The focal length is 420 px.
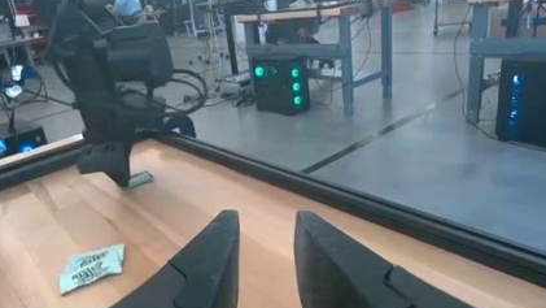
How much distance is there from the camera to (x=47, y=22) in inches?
18.74

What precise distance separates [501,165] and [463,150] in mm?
286

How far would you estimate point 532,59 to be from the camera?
8.903 ft

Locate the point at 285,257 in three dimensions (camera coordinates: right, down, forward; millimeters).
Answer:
(11, 100, 407)

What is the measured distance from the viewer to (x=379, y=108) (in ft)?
12.019

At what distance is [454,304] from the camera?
0.063m

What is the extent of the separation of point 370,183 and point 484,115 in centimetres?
136.7

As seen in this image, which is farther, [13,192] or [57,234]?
[13,192]

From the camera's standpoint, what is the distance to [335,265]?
0.077 meters

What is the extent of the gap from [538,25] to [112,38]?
3434 millimetres

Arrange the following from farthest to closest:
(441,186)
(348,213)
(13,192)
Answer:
(441,186), (13,192), (348,213)

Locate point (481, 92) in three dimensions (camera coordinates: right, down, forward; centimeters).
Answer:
(151.1, -44.4, 326.4)

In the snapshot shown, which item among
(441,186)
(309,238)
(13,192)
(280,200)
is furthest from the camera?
(441,186)

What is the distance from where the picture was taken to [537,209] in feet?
6.688

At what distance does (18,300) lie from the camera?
37.8cm

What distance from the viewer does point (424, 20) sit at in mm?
3965

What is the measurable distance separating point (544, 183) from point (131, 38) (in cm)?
233.8

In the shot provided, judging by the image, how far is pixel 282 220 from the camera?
1.556 feet

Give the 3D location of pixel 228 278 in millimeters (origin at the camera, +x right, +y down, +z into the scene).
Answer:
(-8, 23, 77)

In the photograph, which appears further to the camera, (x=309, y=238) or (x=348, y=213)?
(x=348, y=213)

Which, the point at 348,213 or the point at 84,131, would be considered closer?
the point at 348,213

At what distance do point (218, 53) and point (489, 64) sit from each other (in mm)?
2530

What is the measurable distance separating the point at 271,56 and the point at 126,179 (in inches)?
129.76
